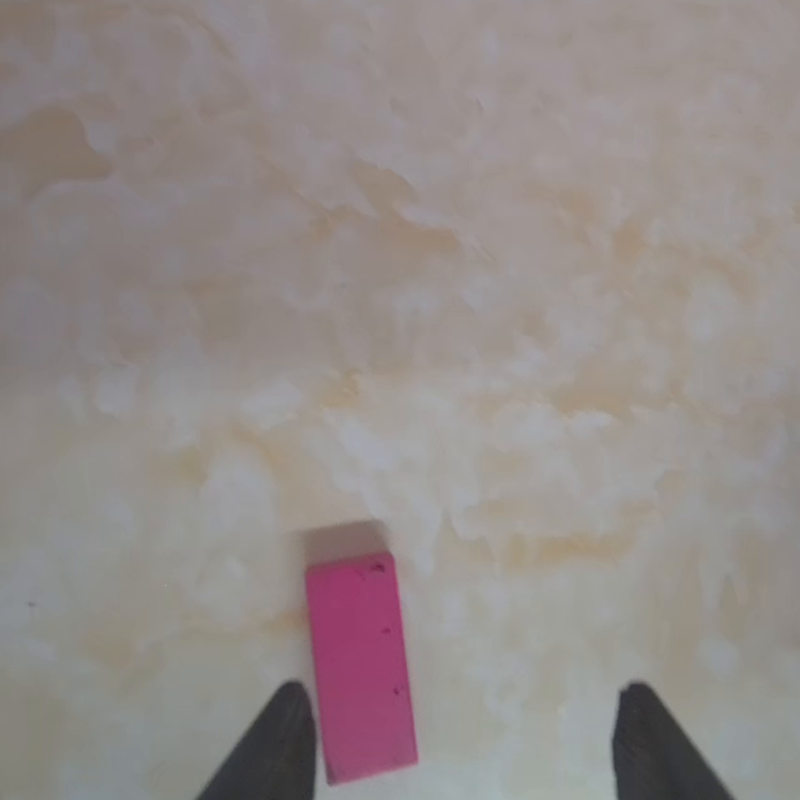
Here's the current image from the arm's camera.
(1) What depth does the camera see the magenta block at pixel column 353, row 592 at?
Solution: 7.8 inches
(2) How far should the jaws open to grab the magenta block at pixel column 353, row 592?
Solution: 1.1 inches
